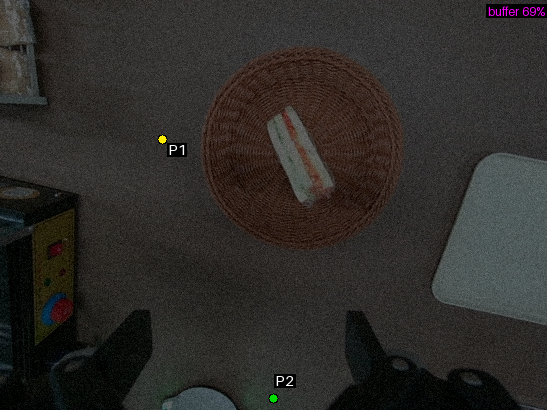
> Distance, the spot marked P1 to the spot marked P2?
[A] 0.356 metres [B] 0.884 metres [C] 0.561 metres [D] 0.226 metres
[C]
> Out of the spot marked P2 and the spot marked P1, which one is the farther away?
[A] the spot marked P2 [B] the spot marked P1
[A]
